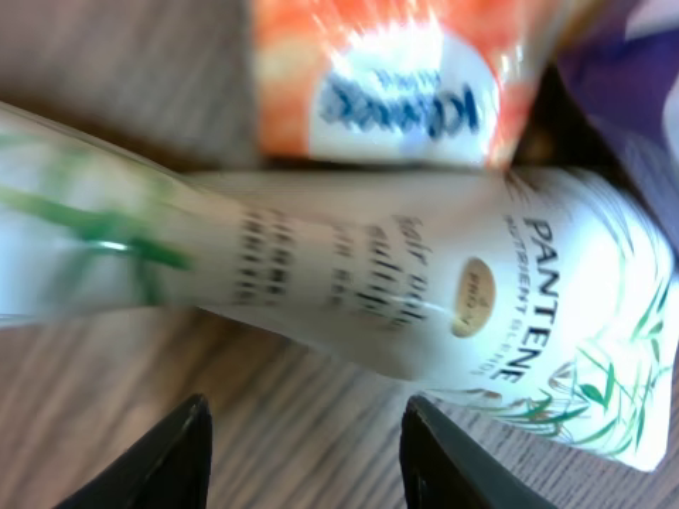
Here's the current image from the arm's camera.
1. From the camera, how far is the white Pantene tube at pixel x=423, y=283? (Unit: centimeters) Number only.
8.8
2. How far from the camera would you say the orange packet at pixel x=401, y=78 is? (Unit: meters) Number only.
0.091
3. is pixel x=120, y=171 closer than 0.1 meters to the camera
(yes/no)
Yes.
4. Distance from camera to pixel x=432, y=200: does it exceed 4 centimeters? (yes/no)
Yes.
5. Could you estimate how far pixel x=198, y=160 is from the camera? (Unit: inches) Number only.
4.2
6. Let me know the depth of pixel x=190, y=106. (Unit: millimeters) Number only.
104
